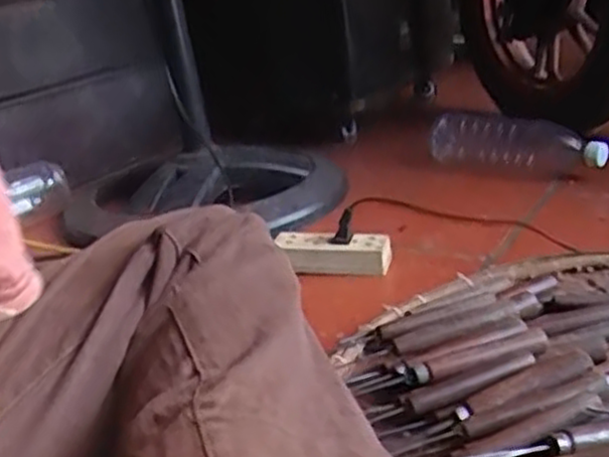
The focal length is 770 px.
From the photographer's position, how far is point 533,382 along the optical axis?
1.813 feet

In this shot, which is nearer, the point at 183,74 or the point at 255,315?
the point at 255,315

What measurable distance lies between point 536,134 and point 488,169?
8.6 centimetres

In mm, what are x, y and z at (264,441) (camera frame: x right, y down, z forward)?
(-19, 103, 373)

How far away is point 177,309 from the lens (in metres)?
0.461

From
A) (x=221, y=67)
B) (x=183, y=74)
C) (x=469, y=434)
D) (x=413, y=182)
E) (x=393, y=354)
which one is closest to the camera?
(x=469, y=434)

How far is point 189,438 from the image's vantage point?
1.191 feet

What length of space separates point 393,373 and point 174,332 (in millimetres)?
216

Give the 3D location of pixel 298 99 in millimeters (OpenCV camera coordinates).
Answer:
(-11, -242, 1449)

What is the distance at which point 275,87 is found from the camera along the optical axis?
1.506m

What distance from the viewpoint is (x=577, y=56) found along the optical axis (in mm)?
1302

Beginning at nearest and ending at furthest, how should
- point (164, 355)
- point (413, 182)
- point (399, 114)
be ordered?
point (164, 355), point (413, 182), point (399, 114)

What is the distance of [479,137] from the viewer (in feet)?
3.752

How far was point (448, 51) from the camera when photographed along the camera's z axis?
1.703m

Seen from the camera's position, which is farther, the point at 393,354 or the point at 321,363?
the point at 393,354

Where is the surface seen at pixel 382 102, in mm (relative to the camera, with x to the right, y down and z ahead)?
(140, -228, 1395)

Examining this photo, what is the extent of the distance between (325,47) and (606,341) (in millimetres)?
836

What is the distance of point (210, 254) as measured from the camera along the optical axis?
0.496m

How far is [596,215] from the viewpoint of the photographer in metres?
0.958

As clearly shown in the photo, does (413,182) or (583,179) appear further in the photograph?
(413,182)

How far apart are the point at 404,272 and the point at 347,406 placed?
0.412 metres

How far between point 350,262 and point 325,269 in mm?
32

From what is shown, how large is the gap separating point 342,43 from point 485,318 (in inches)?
30.33
